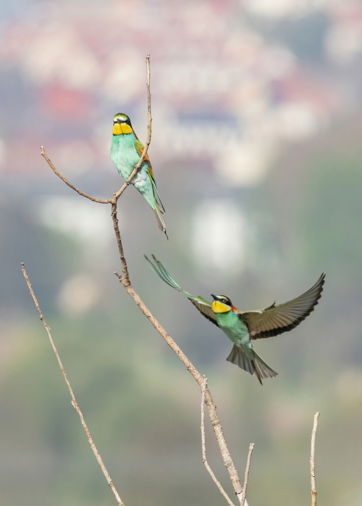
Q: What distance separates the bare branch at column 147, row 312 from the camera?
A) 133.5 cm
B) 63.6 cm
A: A)
